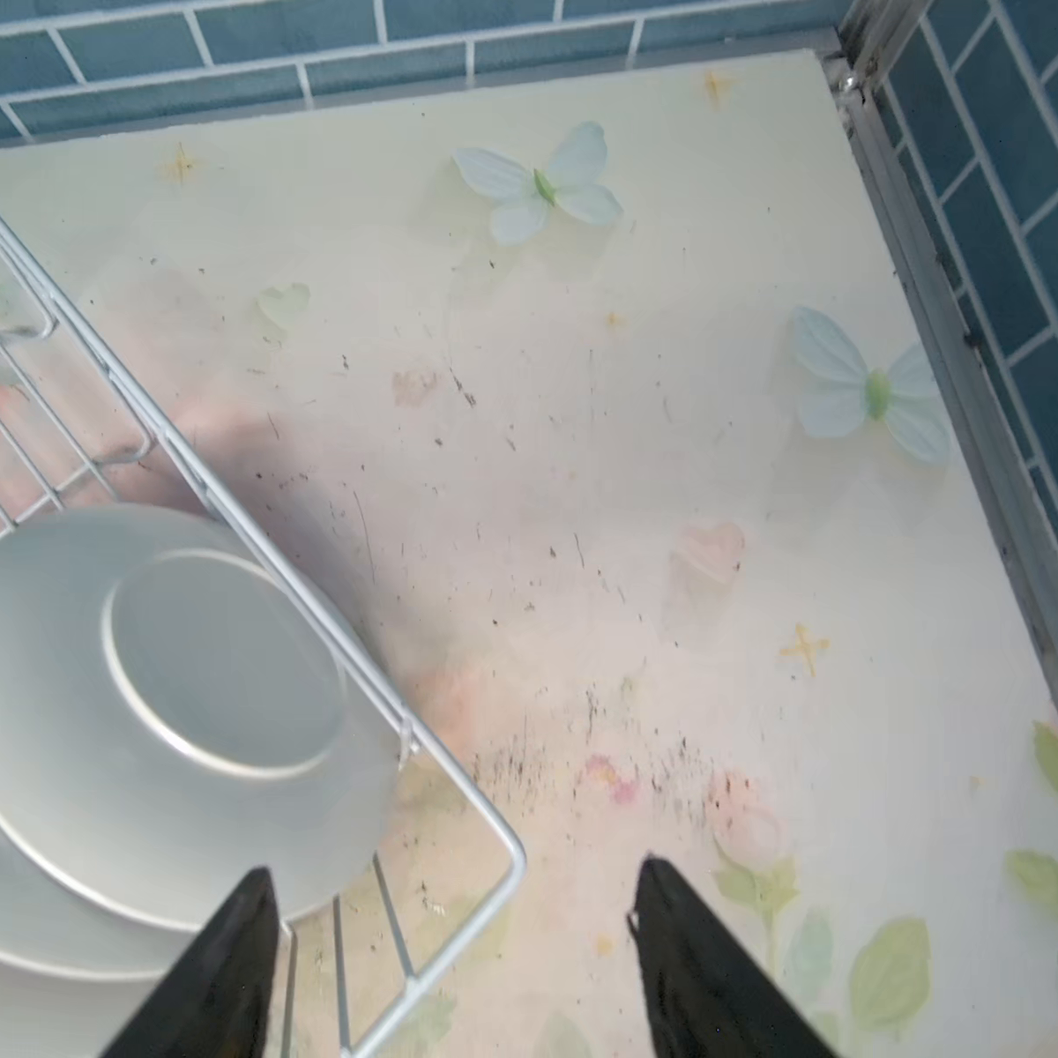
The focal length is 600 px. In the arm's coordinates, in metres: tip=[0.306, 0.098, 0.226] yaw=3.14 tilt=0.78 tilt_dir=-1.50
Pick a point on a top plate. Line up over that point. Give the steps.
Top plate: pixel (156, 711)
Where the gripper would land: (473, 800)
Error right in the picture ~ -0.102 m
Error up in the picture ~ 0.034 m
Picture right, in the arm's axes = (cos(yaw), sin(yaw)) = (cos(3.14), sin(3.14)) = (-1.000, 0.002)
Picture up, in the arm's axes = (-sin(yaw), cos(yaw)) = (-0.002, -1.000)
Move = error right * picture right + error up * picture up = -0.102 * (-1.000, 0.002) + 0.034 * (-0.002, -1.000) = (0.102, -0.034) m
Goal = tip + move = (0.306, 0.098) + (0.102, -0.034) = (0.408, 0.064) m
Length of the move = sqrt(0.102**2 + (-0.034)**2) = 0.108 m
Already lined up (within 0.02 m)? 0.108 >= 0.02, so no
